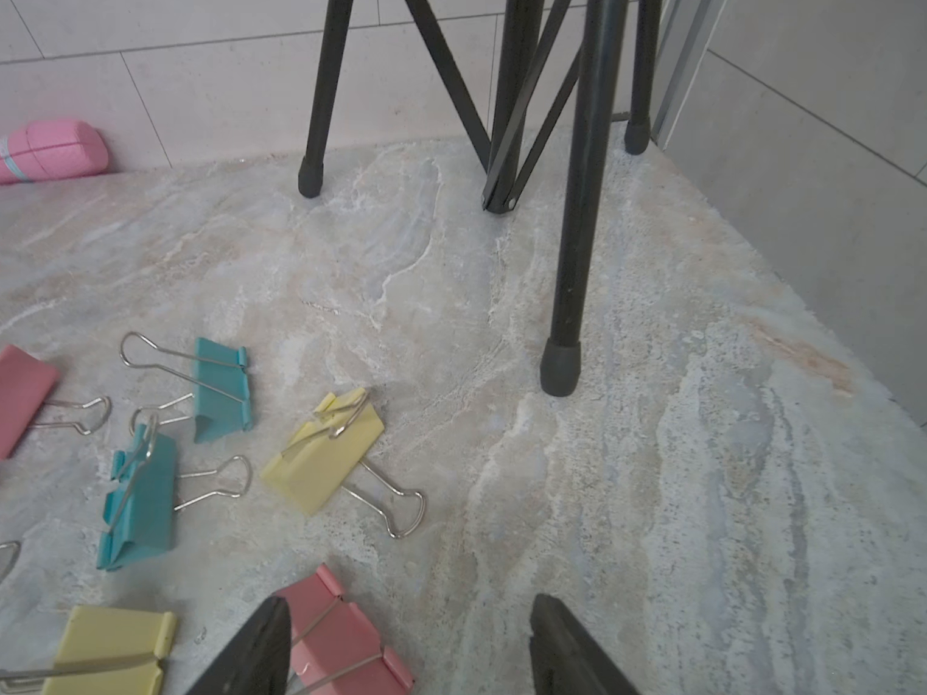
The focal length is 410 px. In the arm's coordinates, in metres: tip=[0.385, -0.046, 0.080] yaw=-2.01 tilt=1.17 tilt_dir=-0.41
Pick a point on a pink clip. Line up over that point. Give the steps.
Pink clip: pixel (349, 646)
Spot straight below the gripper: (423, 664)
Gap right in the picture ≈ -0.024 m
Gap up in the picture ≈ 0.004 m
Picture right, in the arm's axes = (cos(yaw), sin(yaw)) = (cos(-2.01), sin(-2.01)) = (-0.425, -0.905)
Picture up, in the arm's axes = (-sin(yaw), cos(yaw)) = (0.905, -0.425)
Move = gap right × picture right + gap up × picture up = -0.024 × (-0.425, -0.905) + 0.004 × (0.905, -0.425) = (0.014, 0.020) m
Target = tip + move = (0.385, -0.046) + (0.014, 0.020) = (0.399, -0.026) m
Length of the move = √(0.014² + 0.020²) = 0.024 m
Lined up before moving (within 0.02 m)? 0.024 ≥ 0.02, so no
